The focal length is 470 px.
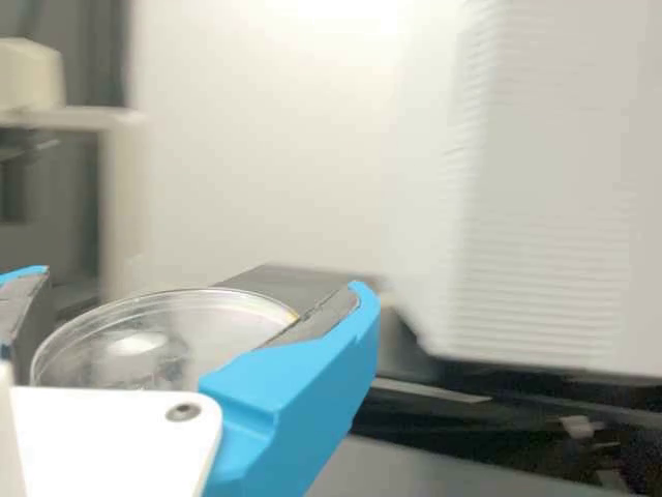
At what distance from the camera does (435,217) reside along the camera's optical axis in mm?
417

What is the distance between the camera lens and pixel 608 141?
13.41 inches

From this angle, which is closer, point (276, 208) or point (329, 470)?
point (329, 470)

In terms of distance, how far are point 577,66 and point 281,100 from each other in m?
0.845

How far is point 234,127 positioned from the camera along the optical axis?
44.54 inches

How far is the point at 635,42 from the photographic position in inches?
12.89

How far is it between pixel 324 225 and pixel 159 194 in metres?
0.438

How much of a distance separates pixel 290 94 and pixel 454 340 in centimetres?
85.9

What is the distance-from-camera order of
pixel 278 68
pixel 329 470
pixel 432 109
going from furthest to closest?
pixel 278 68, pixel 432 109, pixel 329 470

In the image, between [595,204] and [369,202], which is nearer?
[595,204]

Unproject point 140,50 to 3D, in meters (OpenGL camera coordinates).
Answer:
(-0.467, 0.484, -1.150)

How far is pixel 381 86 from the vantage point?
1.046 meters

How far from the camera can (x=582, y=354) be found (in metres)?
0.365

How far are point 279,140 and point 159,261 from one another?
45.1 centimetres

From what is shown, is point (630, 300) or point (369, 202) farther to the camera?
point (369, 202)

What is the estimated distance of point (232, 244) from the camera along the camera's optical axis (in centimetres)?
117.4

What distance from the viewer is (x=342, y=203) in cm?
110.4

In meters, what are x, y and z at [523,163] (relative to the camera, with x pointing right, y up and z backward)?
(0.144, 0.063, -0.350)

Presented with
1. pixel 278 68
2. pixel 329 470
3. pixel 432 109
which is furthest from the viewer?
pixel 278 68

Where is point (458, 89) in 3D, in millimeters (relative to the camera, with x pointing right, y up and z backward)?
(103, 127, -376)

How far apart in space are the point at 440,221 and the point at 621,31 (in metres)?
0.185

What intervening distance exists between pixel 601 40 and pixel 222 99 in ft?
3.082

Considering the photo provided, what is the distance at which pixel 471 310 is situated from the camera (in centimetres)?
37.0
